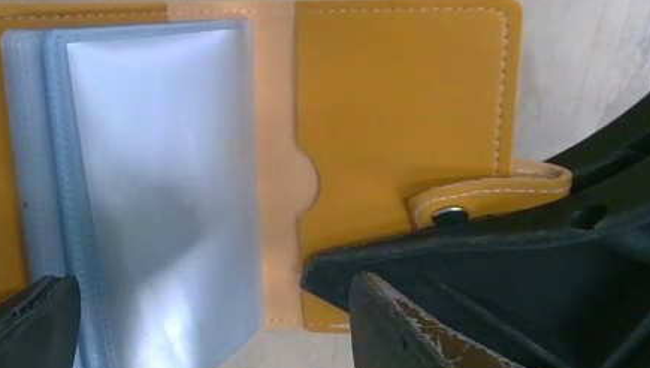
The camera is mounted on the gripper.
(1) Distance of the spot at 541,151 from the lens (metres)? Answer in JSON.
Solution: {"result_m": 0.330}
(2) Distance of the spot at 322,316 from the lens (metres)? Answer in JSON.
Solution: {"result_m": 0.202}
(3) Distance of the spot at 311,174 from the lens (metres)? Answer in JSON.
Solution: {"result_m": 0.186}
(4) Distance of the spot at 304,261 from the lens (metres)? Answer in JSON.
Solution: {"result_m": 0.197}
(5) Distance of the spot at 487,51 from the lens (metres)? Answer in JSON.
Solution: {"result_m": 0.165}
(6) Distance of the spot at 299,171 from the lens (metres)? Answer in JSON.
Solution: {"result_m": 0.187}
